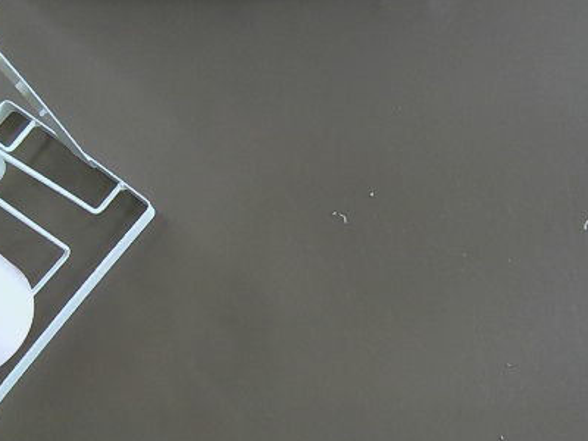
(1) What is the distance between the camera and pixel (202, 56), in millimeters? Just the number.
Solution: 503
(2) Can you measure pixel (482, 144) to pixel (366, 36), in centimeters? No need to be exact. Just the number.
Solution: 12
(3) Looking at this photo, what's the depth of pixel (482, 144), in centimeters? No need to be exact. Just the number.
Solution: 48
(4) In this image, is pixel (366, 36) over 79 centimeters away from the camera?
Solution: no
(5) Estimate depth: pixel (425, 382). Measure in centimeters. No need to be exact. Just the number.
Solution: 43
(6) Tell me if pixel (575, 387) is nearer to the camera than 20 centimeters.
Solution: no
